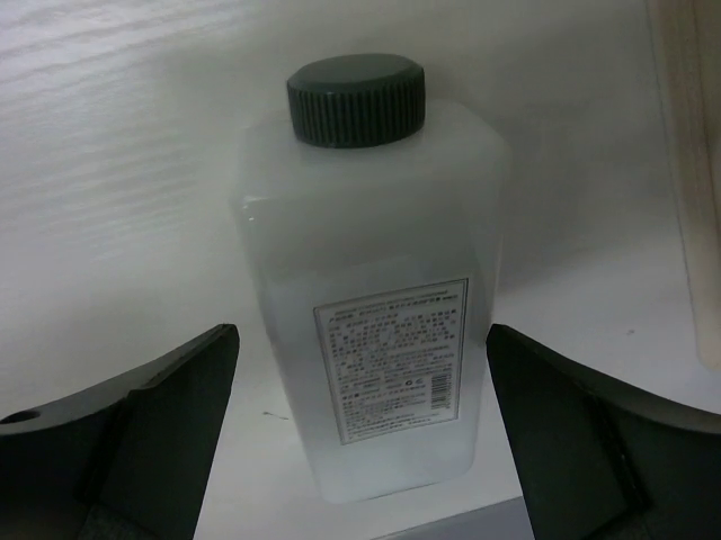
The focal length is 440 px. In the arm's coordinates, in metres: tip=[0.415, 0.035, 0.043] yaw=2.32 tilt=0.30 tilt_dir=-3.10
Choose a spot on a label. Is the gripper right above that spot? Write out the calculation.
Label: pixel (391, 345)
Spot straight below the gripper: (359, 332)
Gap right in the picture ≈ 0.008 m
Gap up in the picture ≈ 0.003 m
Picture right, in the arm's axes = (cos(yaw), sin(yaw)) = (cos(2.32), sin(2.32)) = (-0.681, 0.732)
Picture up, in the arm's axes = (-sin(yaw), cos(yaw)) = (-0.732, -0.681)
Move = gap right · picture right + gap up · picture up = 0.008 · (-0.681, 0.732) + 0.003 · (-0.732, -0.681) = (-0.008, 0.004) m
Target = tip + move = (0.415, 0.035) + (-0.008, 0.004) = (0.407, 0.039) m
Distance to move = √((-0.008)² + 0.004²) = 0.009 m
Lined up (within 0.02 m)? 0.009 < 0.02, so yes
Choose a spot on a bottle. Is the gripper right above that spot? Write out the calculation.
Bottle: pixel (366, 201)
Spot straight below the gripper: (359, 332)
Gap right in the picture ≈ 0.000 m
Gap up in the picture ≈ 0.054 m
Picture right, in the arm's axes = (cos(yaw), sin(yaw)) = (cos(2.32), sin(2.32)) = (-0.681, 0.732)
Picture up, in the arm's axes = (-sin(yaw), cos(yaw)) = (-0.732, -0.681)
Move = gap right · picture right + gap up · picture up = 0.000 · (-0.681, 0.732) + 0.054 · (-0.732, -0.681) = (-0.040, -0.037) m
Target = tip + move = (0.415, 0.035) + (-0.040, -0.037) = (0.375, -0.002) m
Distance to move = √((-0.040)² + (-0.037)²) = 0.054 m
Lined up (within 0.02 m)? 0.054 ≥ 0.02, so no
